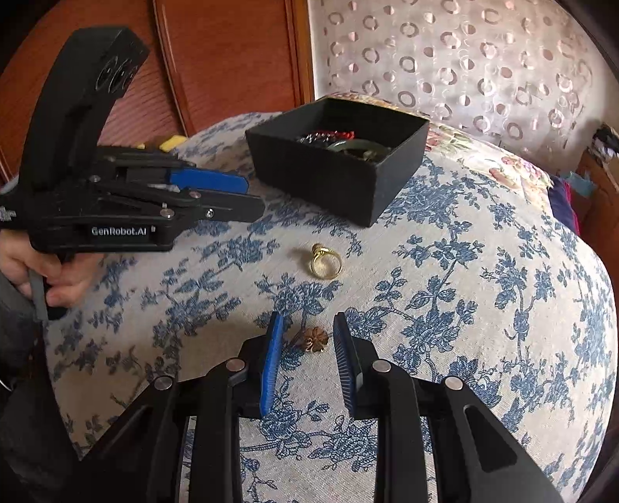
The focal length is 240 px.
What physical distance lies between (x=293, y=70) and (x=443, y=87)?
1.201 m

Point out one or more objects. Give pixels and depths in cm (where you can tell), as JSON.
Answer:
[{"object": "black open box", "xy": [341, 173], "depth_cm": 15.8}, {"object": "gold ring", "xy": [326, 261]}, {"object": "blue floral bedspread", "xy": [485, 271], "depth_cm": 14.6}, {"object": "wooden wardrobe", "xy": [212, 57]}]

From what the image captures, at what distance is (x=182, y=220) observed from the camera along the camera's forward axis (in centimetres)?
10.5

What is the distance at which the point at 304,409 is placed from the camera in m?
0.104

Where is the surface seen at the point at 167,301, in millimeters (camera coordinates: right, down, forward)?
(-105, 36, 152)

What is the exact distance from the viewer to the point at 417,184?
0.215 m

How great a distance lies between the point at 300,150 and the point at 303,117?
10.1 cm

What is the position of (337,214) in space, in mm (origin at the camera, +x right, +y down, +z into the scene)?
(23, -30, 189)

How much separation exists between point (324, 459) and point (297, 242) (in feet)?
0.472

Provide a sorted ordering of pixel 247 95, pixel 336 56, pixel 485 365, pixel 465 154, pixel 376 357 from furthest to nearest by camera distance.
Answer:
pixel 336 56
pixel 247 95
pixel 465 154
pixel 485 365
pixel 376 357

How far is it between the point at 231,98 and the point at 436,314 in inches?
43.83

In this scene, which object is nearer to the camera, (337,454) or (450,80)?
(337,454)

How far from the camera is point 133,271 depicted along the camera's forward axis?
173 mm

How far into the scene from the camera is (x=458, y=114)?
4.642 feet

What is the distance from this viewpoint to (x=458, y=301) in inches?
5.29

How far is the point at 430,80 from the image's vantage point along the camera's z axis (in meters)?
1.358

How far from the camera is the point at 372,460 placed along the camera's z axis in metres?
0.082

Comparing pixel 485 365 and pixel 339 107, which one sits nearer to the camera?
pixel 485 365
